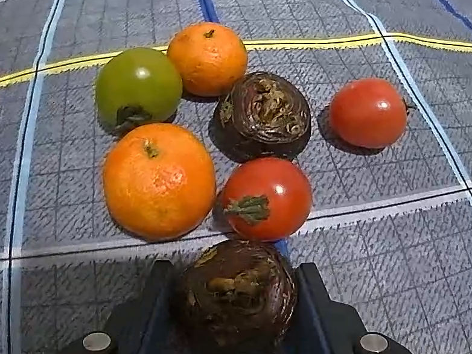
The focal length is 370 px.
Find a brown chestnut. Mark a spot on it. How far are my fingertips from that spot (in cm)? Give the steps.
Where the fingertips would meet: pixel (232, 271), depth: about 13.1 cm
Brown chestnut: pixel (234, 295), depth: about 9.9 cm
Forward = object depth - fingertip depth = 9.9 - 13.1 = -3.2 cm
Right of the fingertips: about 0.1 cm
Down from the fingertips: about -0.1 cm
Total distance = sqrt(forward^2 + right^2 + down^2) = sqrt((-3.2)^2 + 0.1^2 + (-0.1)^2) = 3.2 cm
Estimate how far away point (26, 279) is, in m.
0.120
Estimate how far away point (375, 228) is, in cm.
14.0
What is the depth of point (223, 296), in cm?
9.9
